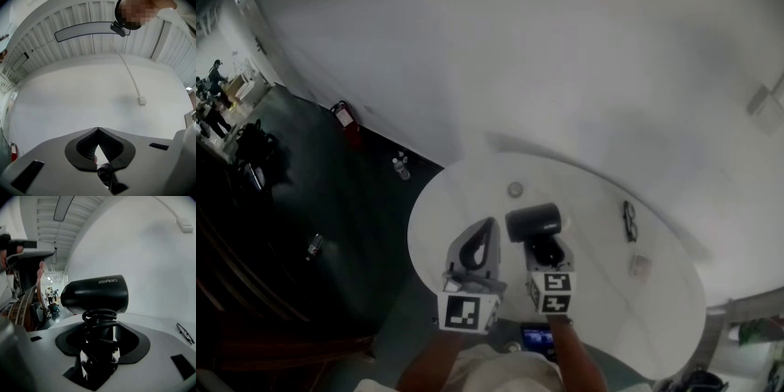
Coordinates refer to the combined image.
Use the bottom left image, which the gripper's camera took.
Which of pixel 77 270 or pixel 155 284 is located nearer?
pixel 155 284

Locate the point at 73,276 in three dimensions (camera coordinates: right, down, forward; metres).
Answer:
(-0.731, -0.498, 1.610)

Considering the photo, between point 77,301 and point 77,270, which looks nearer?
point 77,301

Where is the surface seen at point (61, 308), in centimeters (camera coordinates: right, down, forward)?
(-184.0, 69.9, 263.2)

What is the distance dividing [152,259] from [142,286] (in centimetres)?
18.6

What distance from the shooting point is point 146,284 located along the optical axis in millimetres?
290

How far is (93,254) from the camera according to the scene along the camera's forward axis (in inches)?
26.56

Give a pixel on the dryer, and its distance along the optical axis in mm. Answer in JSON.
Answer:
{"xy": [94, 295], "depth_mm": 94}

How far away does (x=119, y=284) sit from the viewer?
90mm

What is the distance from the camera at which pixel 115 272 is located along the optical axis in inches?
18.41

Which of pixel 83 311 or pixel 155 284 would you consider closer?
pixel 83 311

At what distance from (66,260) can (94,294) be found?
335.6 cm

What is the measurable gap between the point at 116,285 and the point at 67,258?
3.071 meters

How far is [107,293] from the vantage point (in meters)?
0.090

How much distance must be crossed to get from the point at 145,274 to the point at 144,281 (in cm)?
4.0

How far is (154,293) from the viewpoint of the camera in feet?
0.840

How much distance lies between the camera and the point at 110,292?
0.089 m

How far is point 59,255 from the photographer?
2.004 metres
